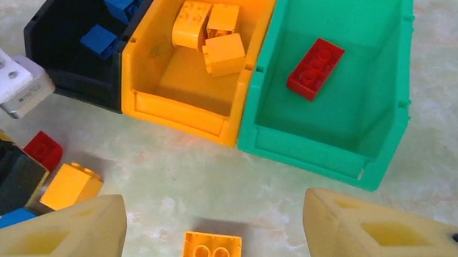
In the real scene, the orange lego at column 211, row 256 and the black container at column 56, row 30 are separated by 287 millimetres, point to point.
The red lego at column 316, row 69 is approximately 33 millimetres in width.
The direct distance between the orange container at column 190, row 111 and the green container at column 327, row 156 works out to 126 millimetres.
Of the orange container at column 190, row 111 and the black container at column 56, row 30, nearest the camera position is the orange container.
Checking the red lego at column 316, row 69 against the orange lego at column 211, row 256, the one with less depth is the orange lego.
